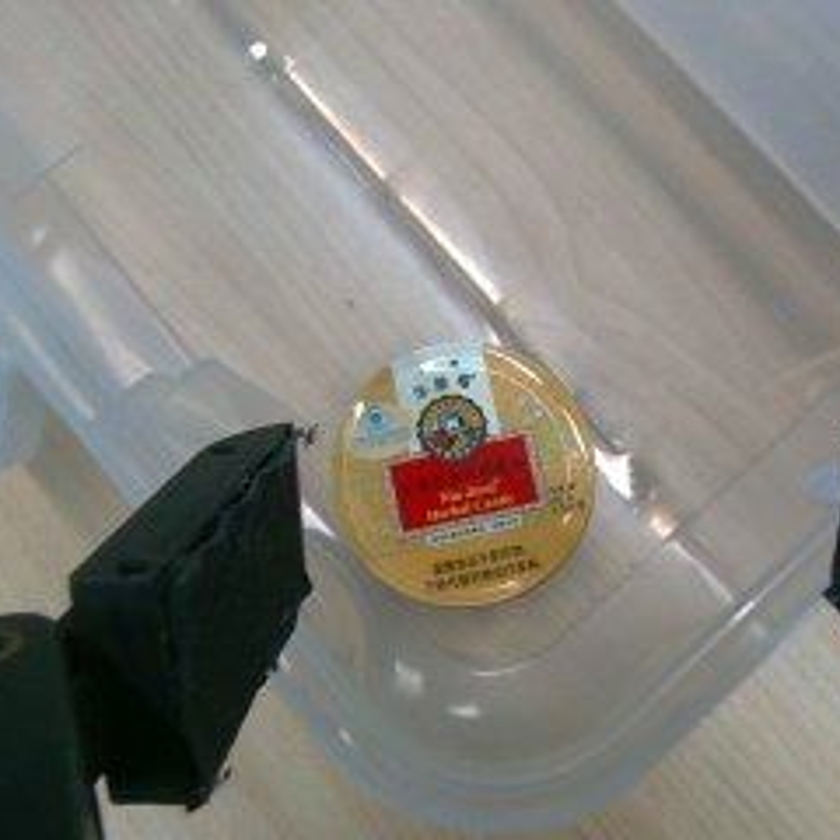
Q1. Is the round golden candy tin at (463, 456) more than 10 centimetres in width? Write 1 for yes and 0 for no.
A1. 0

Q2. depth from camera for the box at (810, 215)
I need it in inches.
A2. roughly 9.3 inches

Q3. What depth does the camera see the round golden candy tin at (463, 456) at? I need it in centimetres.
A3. roughly 19.7 centimetres

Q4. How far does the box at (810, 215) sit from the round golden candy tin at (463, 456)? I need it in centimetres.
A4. roughly 13.4 centimetres

